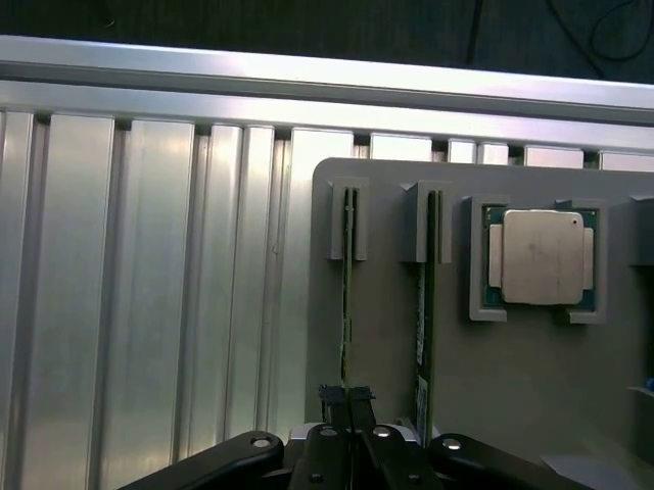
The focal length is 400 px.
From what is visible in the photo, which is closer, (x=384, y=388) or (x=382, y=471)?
(x=382, y=471)

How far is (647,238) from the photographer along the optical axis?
0.628ft

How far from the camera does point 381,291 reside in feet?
0.63

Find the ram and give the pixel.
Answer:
(345, 296)

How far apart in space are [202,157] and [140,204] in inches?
1.51

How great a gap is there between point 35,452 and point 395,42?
3.738ft

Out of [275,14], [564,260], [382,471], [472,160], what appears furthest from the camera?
[275,14]

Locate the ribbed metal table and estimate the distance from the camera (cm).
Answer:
[153, 306], 19.6 cm

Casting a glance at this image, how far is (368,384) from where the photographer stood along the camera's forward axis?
189 mm

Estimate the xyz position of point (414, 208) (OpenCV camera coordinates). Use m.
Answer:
(0.039, -0.018, 0.177)

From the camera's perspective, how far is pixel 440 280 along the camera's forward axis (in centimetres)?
19.2

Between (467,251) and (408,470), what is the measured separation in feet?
0.40

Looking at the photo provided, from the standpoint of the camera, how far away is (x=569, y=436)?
0.19 meters

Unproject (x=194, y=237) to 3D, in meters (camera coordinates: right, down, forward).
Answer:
(-0.065, -0.006, 0.199)

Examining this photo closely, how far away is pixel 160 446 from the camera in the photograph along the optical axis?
0.20m

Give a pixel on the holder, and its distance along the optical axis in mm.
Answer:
(532,409), 193 mm

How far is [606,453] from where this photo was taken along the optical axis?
195 millimetres

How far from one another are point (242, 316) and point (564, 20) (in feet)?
4.36

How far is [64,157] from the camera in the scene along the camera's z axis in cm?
19.6

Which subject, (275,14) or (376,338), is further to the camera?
(275,14)
